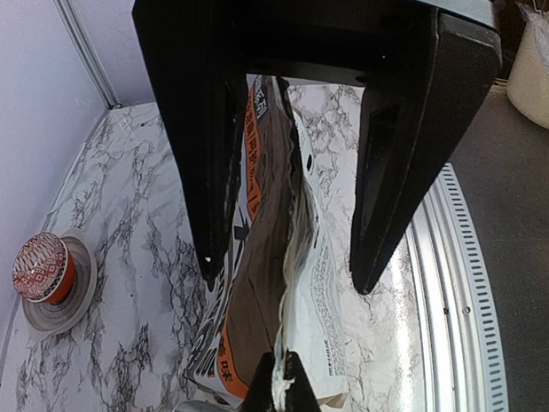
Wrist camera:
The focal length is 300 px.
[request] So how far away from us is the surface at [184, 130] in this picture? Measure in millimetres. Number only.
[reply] 63
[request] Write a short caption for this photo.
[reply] Gripper over a printed bag on a marbled surface
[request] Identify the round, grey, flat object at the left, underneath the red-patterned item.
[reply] It's a plate or saucer.
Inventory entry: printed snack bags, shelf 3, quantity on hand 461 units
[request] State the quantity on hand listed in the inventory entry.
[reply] 461 units
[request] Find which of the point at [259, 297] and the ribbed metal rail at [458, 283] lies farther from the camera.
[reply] ribbed metal rail
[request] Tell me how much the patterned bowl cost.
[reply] I can't tell what the bowl cost from a photo.
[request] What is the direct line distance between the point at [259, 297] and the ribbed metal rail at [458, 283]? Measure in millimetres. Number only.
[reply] 387
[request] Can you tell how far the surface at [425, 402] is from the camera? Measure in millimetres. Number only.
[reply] 287
